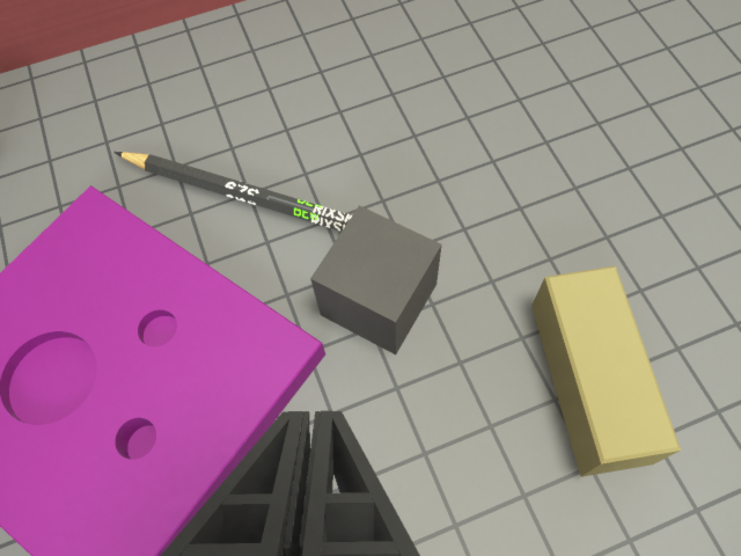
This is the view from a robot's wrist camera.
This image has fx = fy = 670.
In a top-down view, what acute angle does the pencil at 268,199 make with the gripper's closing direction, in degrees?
21°
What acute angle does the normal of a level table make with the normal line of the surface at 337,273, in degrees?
0°
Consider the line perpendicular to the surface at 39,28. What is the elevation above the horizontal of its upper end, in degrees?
0°
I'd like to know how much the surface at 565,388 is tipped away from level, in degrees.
90°
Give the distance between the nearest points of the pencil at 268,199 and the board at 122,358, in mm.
18 millimeters
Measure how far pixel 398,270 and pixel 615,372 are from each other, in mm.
69 millimeters
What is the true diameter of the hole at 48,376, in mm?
30 millimeters
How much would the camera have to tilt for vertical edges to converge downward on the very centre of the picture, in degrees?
26°
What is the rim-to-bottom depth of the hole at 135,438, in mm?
10 millimeters
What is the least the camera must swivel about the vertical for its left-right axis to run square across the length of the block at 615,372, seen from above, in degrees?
5°
